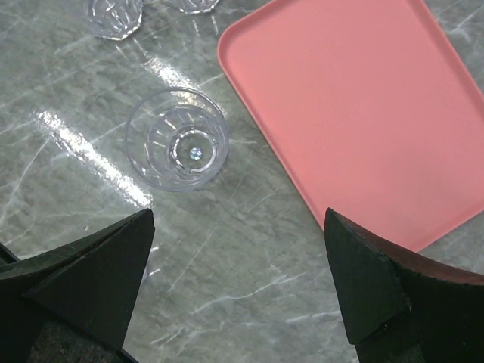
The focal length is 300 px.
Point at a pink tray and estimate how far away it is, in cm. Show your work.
Location: (357, 90)
Opposite edges: (284, 164), (457, 55)
Apparent span = sqrt((457 - 284)^2 + (164 - 55)^2) = 204 px
True span: about 21.9 cm
Distance from the camera = focal length * true span / apparent span = 300 * 21.9 / 204 = 32.2 cm
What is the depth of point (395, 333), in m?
0.08
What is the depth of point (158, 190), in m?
0.32
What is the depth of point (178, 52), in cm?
32.5
